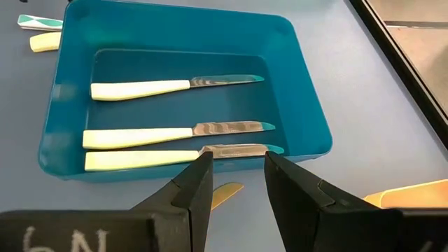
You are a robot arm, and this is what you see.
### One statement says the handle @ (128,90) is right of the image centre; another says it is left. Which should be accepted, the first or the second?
The second

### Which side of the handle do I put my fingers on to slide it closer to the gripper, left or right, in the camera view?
Left

